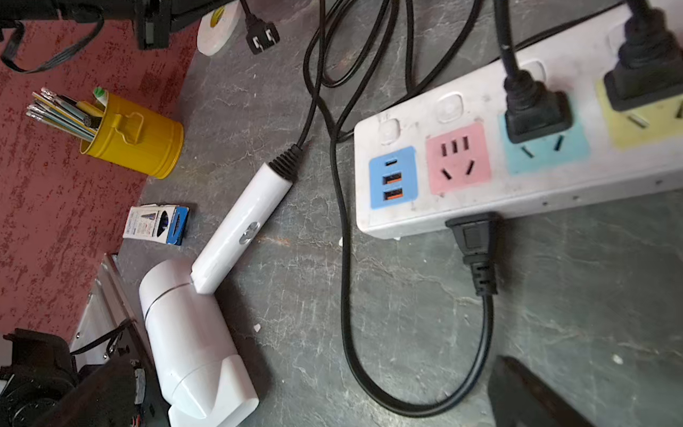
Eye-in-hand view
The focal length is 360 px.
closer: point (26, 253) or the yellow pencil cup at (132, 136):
The yellow pencil cup at (132, 136).
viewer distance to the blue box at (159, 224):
479 millimetres.
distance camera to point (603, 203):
187 millimetres.
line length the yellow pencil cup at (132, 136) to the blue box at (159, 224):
122 millimetres.
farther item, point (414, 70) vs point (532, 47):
Point (414, 70).
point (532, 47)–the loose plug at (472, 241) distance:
101 millimetres.
